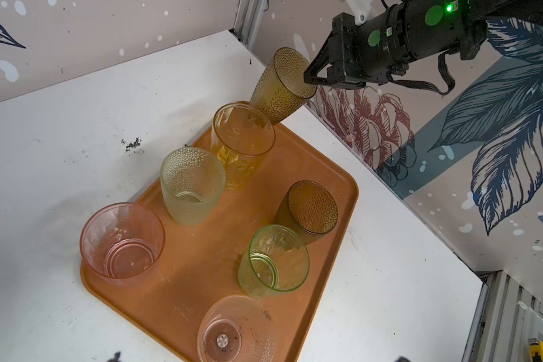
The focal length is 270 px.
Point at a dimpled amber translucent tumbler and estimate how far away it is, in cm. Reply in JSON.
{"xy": [278, 92], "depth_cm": 37.6}
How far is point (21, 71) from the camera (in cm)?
37.5
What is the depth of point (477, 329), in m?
0.48
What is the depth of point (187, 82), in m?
0.49
